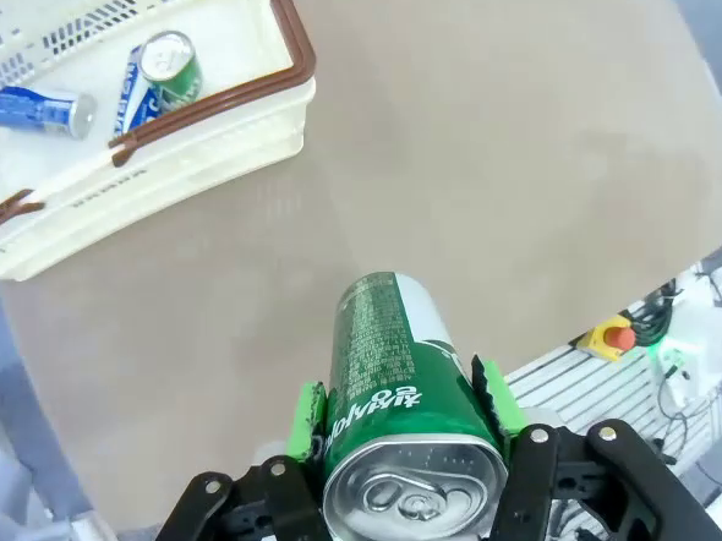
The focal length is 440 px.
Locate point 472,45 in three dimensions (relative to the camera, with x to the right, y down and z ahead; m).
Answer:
(0.144, -0.294, 0.518)

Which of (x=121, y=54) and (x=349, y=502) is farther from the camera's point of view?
(x=121, y=54)

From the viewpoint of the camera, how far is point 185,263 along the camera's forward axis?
461mm

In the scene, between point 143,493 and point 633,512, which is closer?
point 633,512

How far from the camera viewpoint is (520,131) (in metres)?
0.527

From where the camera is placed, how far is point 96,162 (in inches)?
10.43

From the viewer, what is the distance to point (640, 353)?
0.703 m

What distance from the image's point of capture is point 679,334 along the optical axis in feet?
2.205

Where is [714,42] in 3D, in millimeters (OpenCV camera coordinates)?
(1924, -1285, 1639)

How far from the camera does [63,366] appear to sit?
1.422 ft

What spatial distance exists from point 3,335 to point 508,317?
4.967 feet

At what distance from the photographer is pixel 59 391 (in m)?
0.431

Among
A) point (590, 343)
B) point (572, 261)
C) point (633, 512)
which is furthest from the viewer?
point (590, 343)

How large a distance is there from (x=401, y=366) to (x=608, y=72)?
0.650 meters

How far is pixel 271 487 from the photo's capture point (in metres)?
0.097

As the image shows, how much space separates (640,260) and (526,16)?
389mm

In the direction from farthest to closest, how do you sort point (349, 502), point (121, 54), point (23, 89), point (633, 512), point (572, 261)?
point (572, 261) > point (121, 54) > point (23, 89) > point (349, 502) > point (633, 512)

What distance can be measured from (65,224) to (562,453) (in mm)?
404

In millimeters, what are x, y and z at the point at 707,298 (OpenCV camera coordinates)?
(717, 51, 720)

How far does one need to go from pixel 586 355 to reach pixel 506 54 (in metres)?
0.505

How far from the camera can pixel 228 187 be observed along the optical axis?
469 millimetres

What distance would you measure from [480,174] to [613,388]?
1.617 feet

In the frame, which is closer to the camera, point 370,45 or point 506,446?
point 506,446
